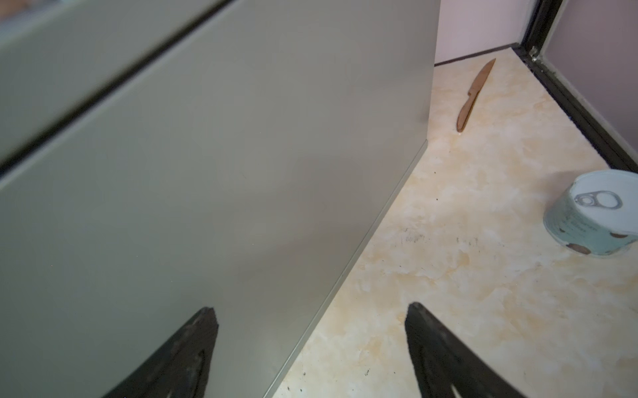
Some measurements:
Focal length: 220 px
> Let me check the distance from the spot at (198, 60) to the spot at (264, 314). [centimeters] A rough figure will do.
19 cm
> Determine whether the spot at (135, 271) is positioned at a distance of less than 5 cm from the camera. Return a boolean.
false
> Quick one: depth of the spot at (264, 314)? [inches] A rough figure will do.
8 in
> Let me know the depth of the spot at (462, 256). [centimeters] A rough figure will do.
30 cm
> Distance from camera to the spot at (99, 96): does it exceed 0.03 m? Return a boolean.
true
